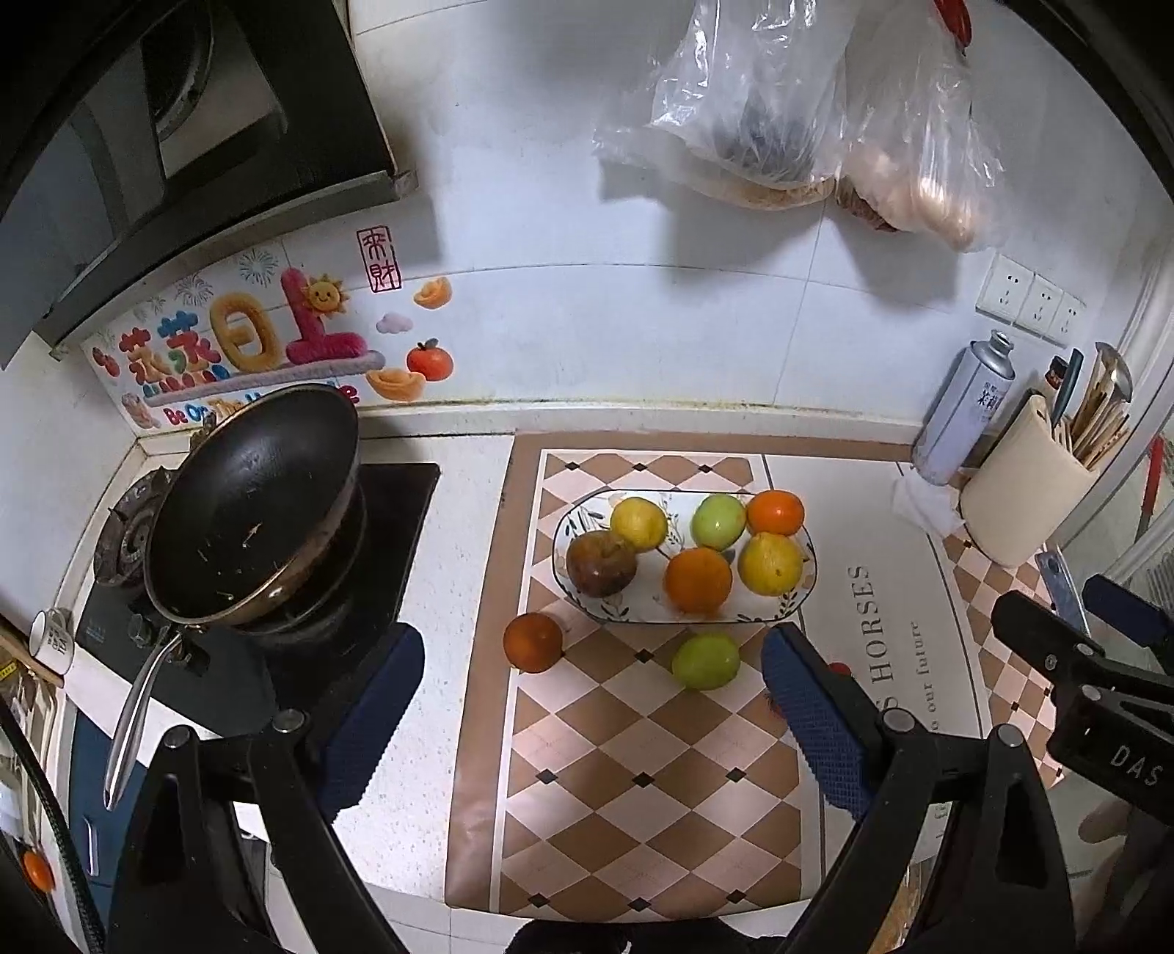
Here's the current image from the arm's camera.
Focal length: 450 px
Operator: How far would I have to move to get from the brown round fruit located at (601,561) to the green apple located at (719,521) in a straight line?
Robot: about 0.128 metres
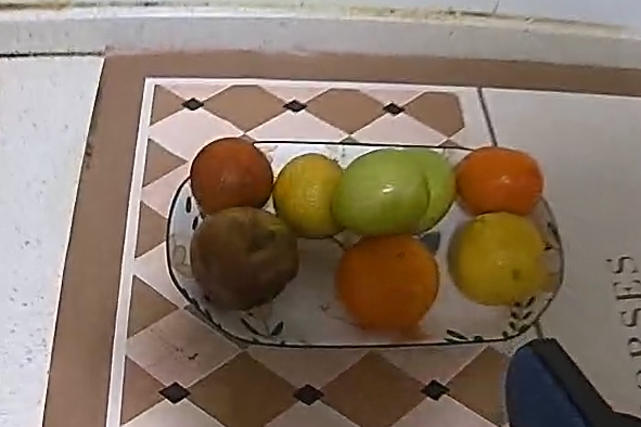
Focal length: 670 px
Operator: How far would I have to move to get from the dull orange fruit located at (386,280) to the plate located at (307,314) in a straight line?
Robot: about 0.063 metres
